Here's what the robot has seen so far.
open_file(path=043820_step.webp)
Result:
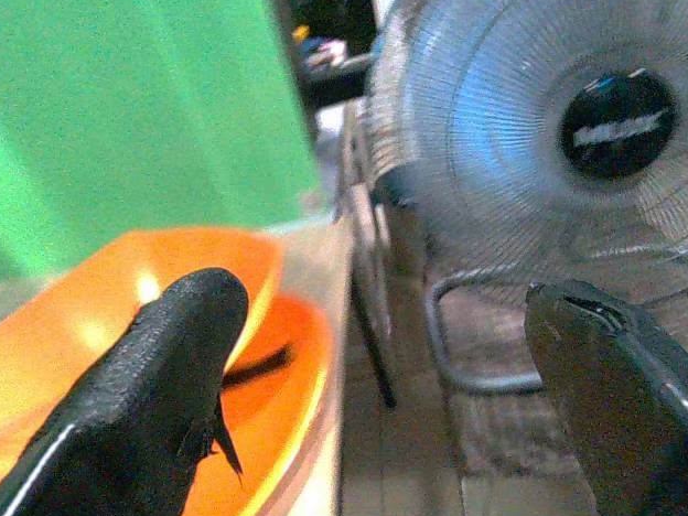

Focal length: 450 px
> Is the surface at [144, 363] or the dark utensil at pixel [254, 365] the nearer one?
The surface at [144, 363].
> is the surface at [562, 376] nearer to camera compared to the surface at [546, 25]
Yep.
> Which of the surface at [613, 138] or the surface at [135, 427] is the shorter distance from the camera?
The surface at [135, 427].
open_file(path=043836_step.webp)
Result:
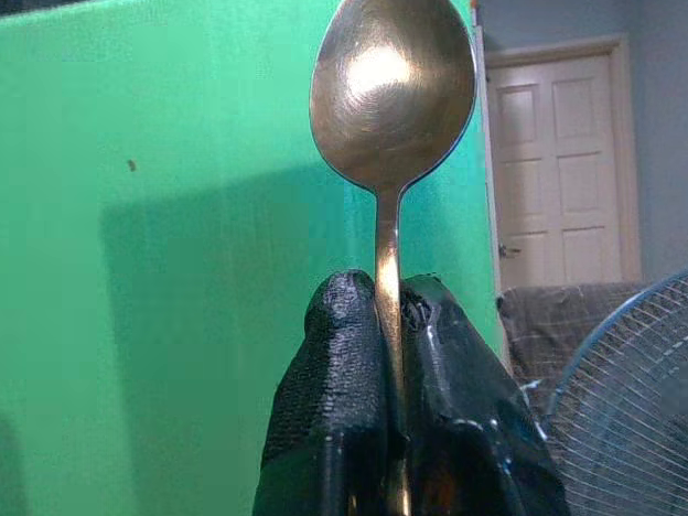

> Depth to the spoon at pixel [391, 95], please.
11.7 cm.
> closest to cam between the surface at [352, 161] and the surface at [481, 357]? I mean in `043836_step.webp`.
The surface at [481, 357].
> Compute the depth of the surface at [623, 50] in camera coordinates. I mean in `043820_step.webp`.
34.4 cm.
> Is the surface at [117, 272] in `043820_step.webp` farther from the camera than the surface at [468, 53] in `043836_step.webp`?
Yep.
